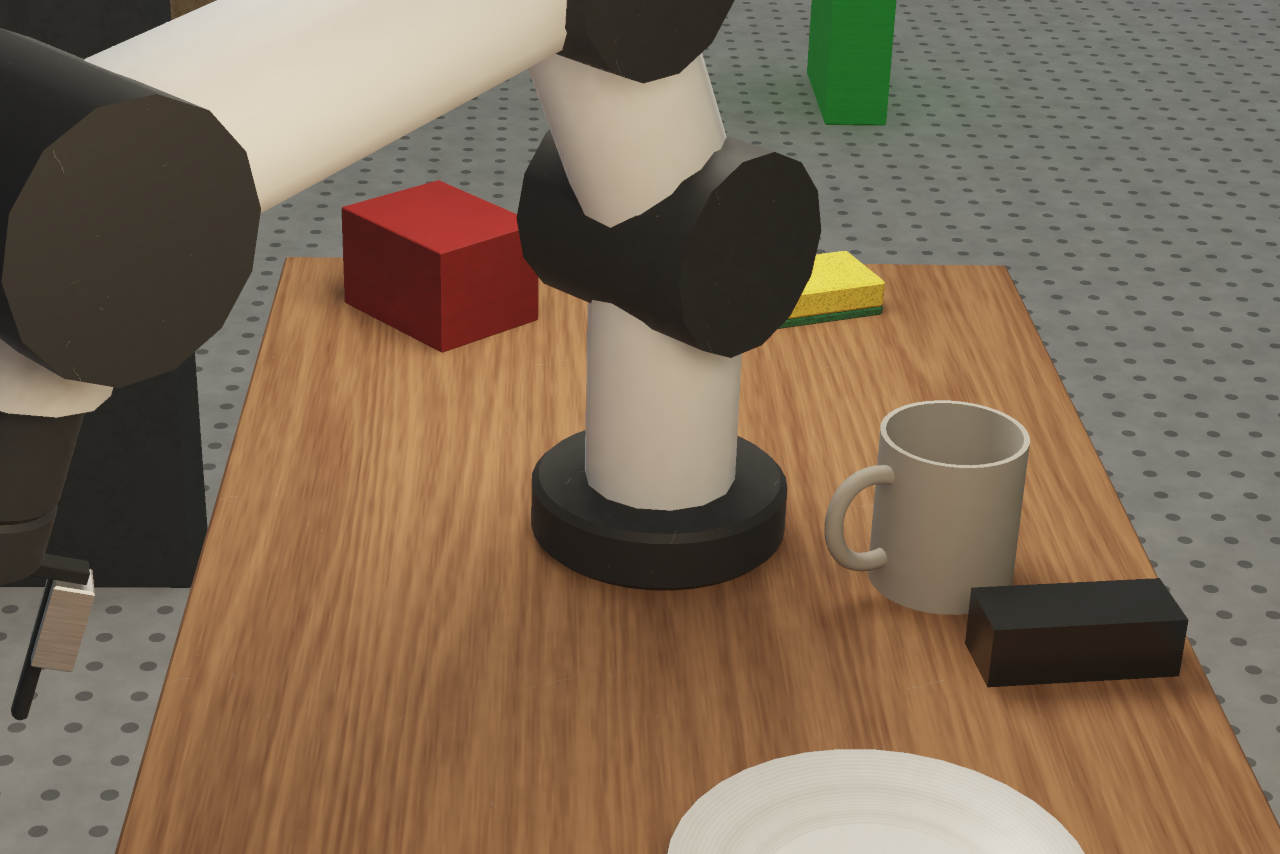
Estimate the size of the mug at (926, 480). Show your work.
Real size ~ 11.5 cm
Edge pixels: (911, 608), (937, 401)
Apparent size = sqrt((937 - 911)**2 + (608 - 401)**2) = 209 px
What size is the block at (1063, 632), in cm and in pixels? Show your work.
Real size ~ 11.1 cm
Edge pixels: (965, 638), (1187, 626)
Apparent size = sqrt((1187 - 965)**2 + (638 - 626)**2) = 222 px
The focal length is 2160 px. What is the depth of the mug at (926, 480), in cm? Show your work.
Distance from the camera = focal length * real size / apparent size = 2160 * 11.5 / 209 = 118.9 cm
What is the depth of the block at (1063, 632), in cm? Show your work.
Distance from the camera = focal length * real size / apparent size = 2160 * 11.1 / 222 = 108.0 cm
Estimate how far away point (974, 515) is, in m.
1.120
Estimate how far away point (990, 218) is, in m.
3.729
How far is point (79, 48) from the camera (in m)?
2.260
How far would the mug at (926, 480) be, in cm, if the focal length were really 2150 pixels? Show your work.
Distance from the camera = focal length * real size / apparent size = 2150 * 11.5 / 209 = 118.3 cm
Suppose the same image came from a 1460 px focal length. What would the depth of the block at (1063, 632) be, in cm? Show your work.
Distance from the camera = focal length * real size / apparent size = 1460 * 11.1 / 222 = 73.0 cm
